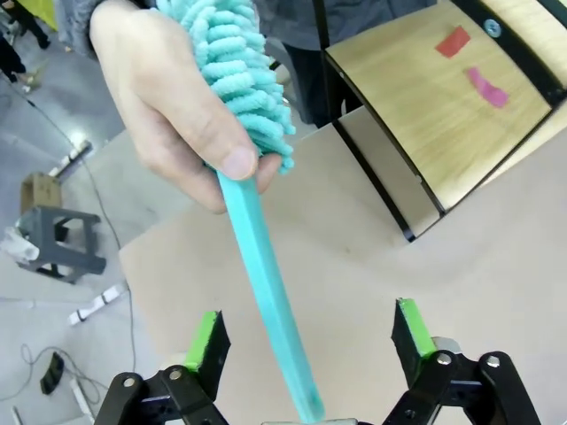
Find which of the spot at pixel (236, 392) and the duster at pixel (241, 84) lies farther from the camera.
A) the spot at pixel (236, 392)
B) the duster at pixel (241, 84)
A
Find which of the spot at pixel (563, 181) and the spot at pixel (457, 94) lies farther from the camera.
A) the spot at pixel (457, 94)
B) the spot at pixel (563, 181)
B
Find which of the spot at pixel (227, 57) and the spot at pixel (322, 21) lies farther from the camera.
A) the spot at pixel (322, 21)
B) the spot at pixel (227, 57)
A
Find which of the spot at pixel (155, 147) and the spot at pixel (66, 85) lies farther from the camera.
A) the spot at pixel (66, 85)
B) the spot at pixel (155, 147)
A
